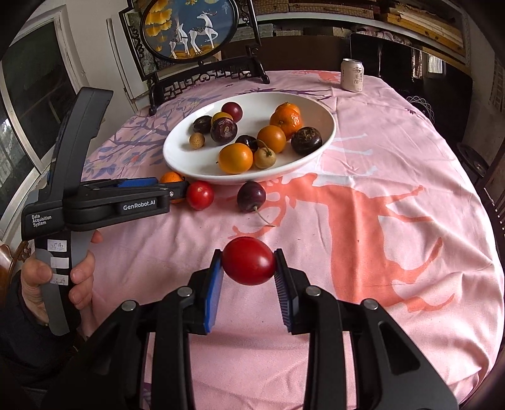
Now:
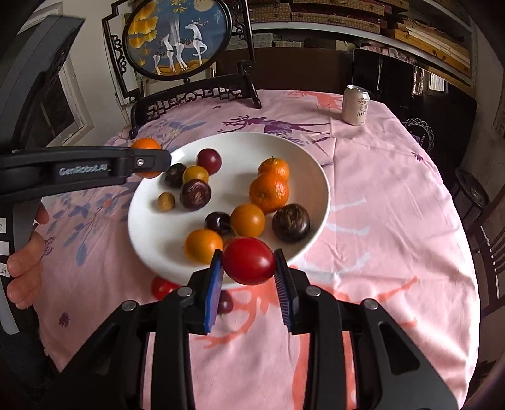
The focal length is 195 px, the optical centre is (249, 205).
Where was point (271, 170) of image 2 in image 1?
[286, 107]
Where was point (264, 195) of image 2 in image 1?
[282, 122]
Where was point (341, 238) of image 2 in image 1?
[349, 157]
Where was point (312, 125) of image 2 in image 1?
[315, 91]
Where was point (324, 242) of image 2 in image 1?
[336, 158]
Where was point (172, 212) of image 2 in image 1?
[203, 148]
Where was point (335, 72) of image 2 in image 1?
[334, 55]
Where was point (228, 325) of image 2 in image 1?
[260, 220]
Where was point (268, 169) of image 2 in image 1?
[283, 108]
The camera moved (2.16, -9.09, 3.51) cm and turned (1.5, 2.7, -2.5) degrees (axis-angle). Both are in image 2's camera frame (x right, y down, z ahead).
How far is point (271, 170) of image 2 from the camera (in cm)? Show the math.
Match in image 1: (286, 107)
Lens distortion: too large to triangulate
Depth ≈ 23.3 cm
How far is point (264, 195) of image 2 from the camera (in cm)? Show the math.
Match in image 1: (282, 122)
Lens distortion: too large to triangulate
Depth ≈ 20.8 cm
